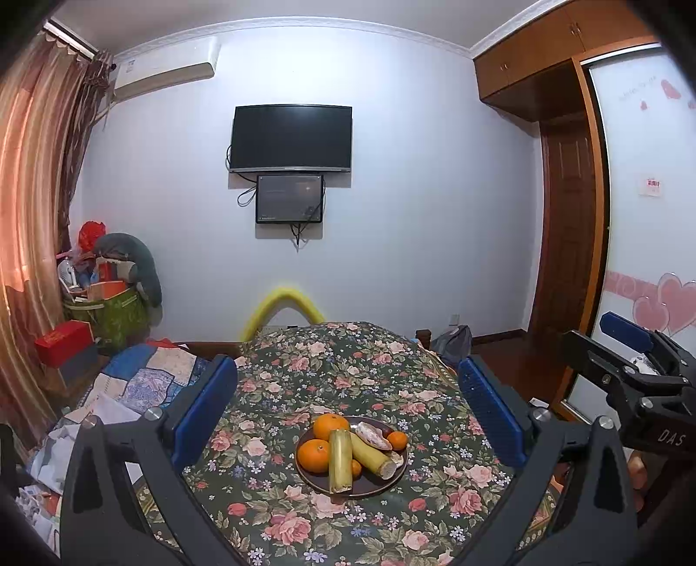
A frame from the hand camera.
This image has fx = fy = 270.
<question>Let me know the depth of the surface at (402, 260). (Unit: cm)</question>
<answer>I'd say 175.6 cm.</answer>
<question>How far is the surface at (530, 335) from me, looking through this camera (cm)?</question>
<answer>Roughly 201.2 cm from the viewpoint.</answer>
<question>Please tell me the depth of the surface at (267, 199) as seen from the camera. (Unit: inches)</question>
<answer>Estimated at 56.5 in.</answer>
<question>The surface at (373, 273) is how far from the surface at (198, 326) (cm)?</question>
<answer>Close to 123.1 cm.</answer>
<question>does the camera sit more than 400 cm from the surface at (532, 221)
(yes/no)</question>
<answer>No.</answer>
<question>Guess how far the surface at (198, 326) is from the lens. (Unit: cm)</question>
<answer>About 157.5 cm.</answer>
